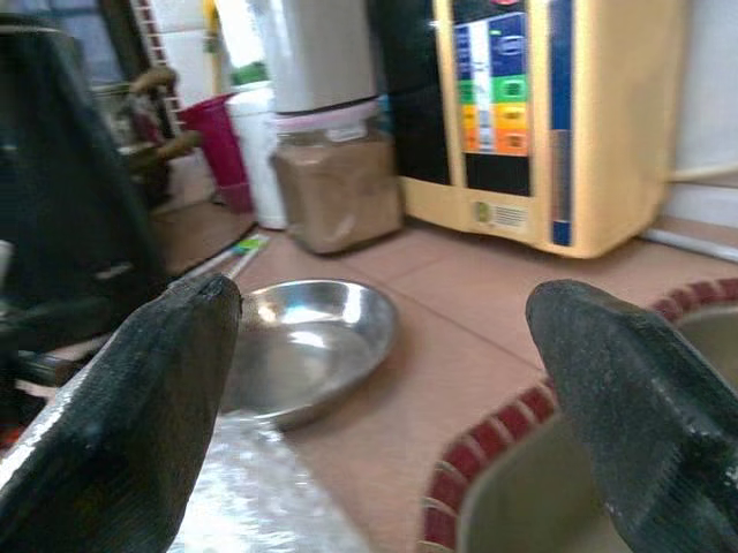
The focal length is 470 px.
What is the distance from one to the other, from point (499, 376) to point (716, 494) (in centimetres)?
23.0

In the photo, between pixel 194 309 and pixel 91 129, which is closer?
pixel 194 309

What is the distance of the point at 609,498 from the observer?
0.07 meters

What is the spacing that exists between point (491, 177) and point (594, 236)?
93 millimetres

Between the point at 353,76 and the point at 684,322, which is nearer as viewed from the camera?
the point at 684,322

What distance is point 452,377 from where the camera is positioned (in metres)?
0.28

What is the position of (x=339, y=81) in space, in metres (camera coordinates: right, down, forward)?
(-0.028, -0.184, 0.450)

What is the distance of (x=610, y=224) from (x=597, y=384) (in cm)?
30.9

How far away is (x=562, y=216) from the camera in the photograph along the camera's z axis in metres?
0.34

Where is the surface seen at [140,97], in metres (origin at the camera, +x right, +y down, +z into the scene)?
(-0.292, -0.220, 0.587)

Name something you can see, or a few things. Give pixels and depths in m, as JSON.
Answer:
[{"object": "bowl", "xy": [306, 341], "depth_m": 0.345}]

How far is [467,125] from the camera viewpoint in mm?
382

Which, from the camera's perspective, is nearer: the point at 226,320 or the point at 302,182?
the point at 226,320

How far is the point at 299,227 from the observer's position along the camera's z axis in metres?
0.49

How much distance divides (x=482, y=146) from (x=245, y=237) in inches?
13.10

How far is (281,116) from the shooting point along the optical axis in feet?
1.55

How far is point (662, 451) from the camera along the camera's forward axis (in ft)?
0.20

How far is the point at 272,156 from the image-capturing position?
486mm
